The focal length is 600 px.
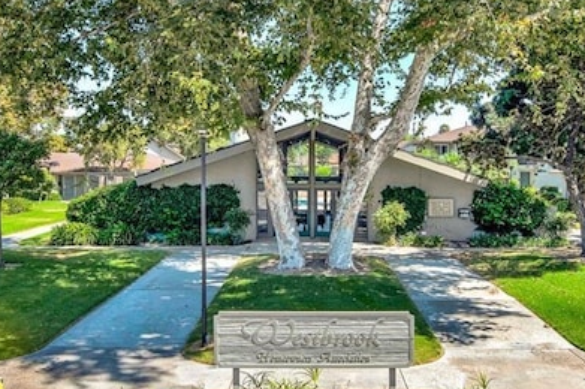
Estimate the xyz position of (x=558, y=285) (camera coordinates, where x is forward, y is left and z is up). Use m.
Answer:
(15.44, -6.80, -2.29)

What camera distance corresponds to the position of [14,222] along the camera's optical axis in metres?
31.0

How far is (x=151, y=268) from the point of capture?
17943mm

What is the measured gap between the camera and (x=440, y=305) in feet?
45.0

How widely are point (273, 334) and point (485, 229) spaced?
17.7 metres

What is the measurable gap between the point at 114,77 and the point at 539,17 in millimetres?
9781

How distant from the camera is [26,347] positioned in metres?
10.7

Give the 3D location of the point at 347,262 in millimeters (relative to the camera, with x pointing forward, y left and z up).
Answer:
(16921, -1549, -1877)

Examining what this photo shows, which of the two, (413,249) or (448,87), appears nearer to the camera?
(448,87)

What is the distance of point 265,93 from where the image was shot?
15321mm

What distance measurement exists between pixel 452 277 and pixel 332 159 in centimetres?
1065

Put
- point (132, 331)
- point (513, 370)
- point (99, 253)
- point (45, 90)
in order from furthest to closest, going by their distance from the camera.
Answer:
point (99, 253) > point (45, 90) > point (132, 331) > point (513, 370)

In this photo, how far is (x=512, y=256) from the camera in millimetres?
19990

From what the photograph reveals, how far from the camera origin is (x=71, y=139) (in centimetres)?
1606

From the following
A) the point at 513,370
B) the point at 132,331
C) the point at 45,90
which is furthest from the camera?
the point at 45,90

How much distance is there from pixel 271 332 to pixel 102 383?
321cm

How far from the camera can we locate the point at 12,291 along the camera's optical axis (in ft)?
48.4

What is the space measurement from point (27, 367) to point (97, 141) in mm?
7152

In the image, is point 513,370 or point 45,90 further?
point 45,90

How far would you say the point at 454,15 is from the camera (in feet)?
37.2

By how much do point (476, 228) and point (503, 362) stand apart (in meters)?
13.9

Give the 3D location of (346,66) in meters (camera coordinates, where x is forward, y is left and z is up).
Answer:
(16.30, -1.49, 3.52)

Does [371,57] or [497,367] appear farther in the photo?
[371,57]
